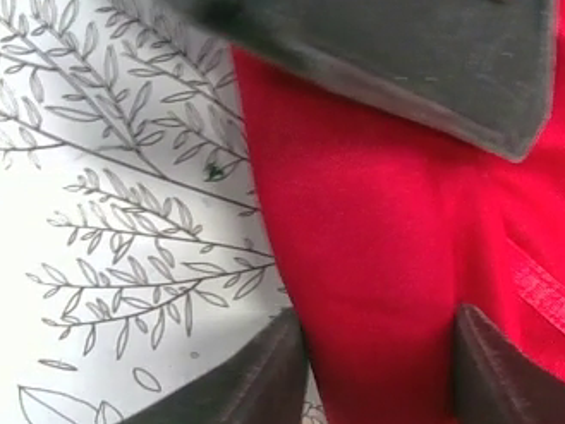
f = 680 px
1. does the surface at (74, 170) sit further than 10 in away from the lens
A) Yes
B) No
B) No
2. The surface at (316, 253) is how far from the camera?
A) 5.3 in
B) 3.2 in
A) 5.3 in
3. how far is it the surface at (74, 170) to the surface at (316, 253)
A) 2.1 in
B) 3.2 in
A) 2.1 in
